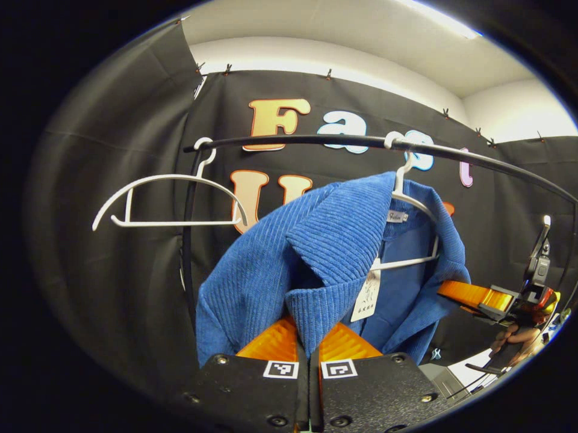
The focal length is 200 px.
Question: which one is more distant the vertical rack post seen at (187, 240) or point (200, 197)
Answer: point (200, 197)

Question: From where this photo was taken, how far away is the dark rail seen at (347, 141)? I need it in metres. Just the number.
Answer: 0.234

Question: Does the blue corduroy jacket seen at (262, 264) lie beyond 0.2 m of the camera?
Answer: No.

Question: What's the distance from my viewpoint to point (193, 213)? I need it in metres. Just the number.
Answer: 0.797

